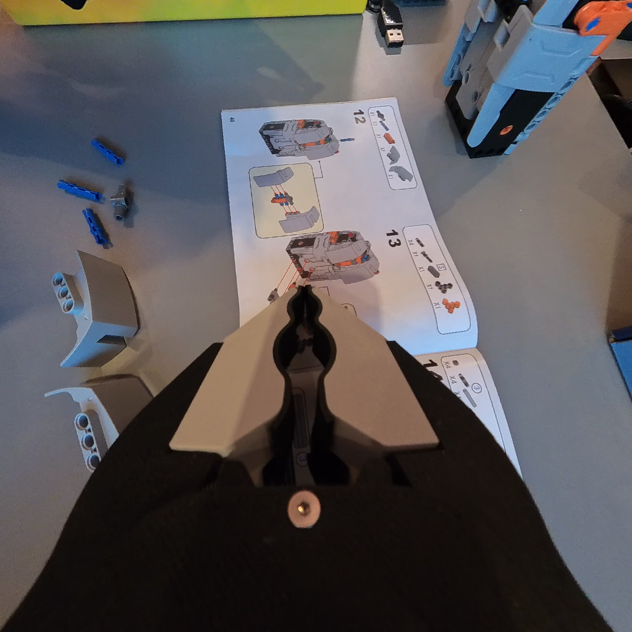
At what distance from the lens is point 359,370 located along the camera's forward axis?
0.280ft

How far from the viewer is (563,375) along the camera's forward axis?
15.5 centimetres

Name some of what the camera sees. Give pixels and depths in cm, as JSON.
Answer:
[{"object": "booklet", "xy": [336, 203], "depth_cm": 17.0}, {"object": "small grey connector", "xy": [120, 200], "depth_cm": 15.8}]

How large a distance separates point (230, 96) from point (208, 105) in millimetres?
17

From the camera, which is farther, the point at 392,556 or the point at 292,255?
the point at 292,255

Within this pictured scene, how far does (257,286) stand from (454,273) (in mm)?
112

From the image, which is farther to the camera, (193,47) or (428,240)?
(193,47)

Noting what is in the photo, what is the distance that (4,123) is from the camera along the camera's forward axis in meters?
0.175

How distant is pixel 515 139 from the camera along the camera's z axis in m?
0.186

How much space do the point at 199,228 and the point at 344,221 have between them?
3.40 inches

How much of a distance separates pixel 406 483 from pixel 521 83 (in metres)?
0.196

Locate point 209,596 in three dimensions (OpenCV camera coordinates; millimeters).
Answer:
(-16, 41, 41)

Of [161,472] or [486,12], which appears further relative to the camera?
[486,12]

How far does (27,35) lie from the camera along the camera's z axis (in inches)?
7.81

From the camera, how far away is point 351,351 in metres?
0.093

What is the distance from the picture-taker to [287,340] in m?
0.103

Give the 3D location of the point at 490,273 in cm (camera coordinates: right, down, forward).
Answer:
(10.4, -2.6, 17.0)

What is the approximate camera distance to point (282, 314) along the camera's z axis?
110mm
